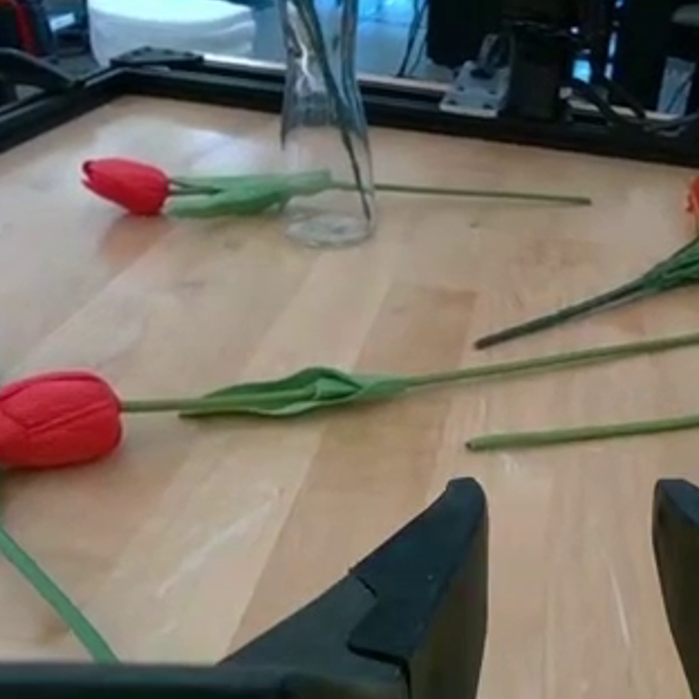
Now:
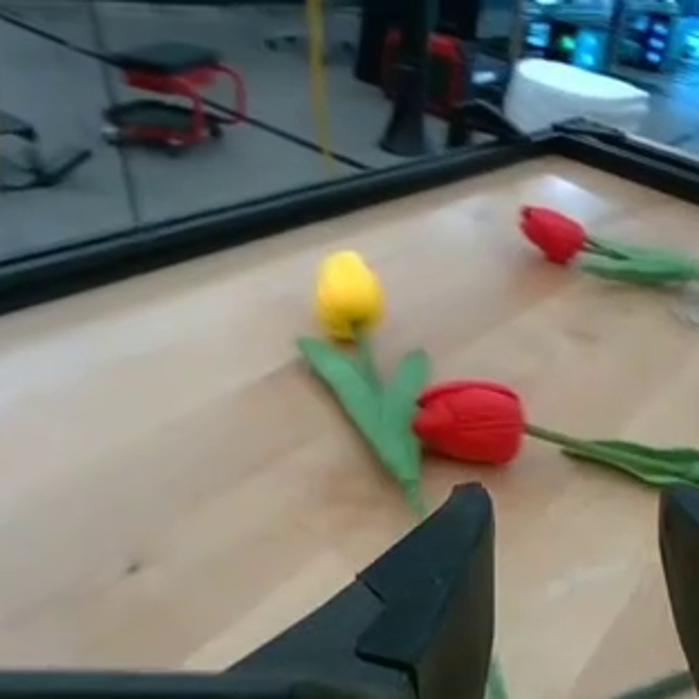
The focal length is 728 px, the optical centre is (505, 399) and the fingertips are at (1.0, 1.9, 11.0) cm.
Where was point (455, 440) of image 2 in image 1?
[31, 448]
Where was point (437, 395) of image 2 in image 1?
out of view
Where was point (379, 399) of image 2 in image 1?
out of view
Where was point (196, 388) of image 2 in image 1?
out of view
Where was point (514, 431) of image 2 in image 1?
[105, 415]
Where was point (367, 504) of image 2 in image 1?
out of view
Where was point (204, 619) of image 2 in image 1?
out of view
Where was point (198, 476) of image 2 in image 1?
out of view
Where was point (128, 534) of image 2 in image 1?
out of view
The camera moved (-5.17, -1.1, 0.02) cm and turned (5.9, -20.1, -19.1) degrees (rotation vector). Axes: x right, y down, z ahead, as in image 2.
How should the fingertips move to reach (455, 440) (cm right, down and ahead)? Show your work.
Match in image 1: (31, 448)
Lens distortion: small
Corrected for the turn = (31, 448) rotated by (-5.9, 20.1, 19.1) degrees = (330, 413)
Parallax in x = 330 - 455 = -125 px
Pixels from centre = 330 - 505 = -175 px
Depth = (focal length * move right - pixels from centre * move ahead) / parallax = (728 * (-5.17) - (-175) * 0.02) / (-125) = (-3763.76 - (-3.5)) / (-125) = -3760.26 / (-125) = 30.1 cm
Right of the camera = (x - centre x) * depth / focal length = (455 - 505) * 30.1 / 728 = -2.1 cm
Down from the camera = (y - centre y) * depth / focal length = (440 - 399) * 30.1 / 728 = 1.7 cm
Offset = (right, down, depth) - fingertips = (-2.1, 1.7, 30.1) - (1.0, 1.9, 11.0) = (-3.1, -0.2, 19.1) cm
Would the fingertips close on that exact spot? no
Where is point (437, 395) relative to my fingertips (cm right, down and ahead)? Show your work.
Match in image 1: out of view, so can't triangulate
Depth ~ 29.9 cm
Right of the camera = (x - centre x) * depth / focal length = (437 - 505) * 29.9 / 728 = -2.8 cm
Down from the camera = (y - centre y) * depth / focal length = (395 - 399) * 29.9 / 728 = -0.2 cm
Offset = (right, down, depth) - fingertips = (-2.8, -0.2, 29.9) - (1.0, 1.9, 11.0) = (-3.8, -2.1, 18.9) cm
Would the fingertips close on that exact spot? no
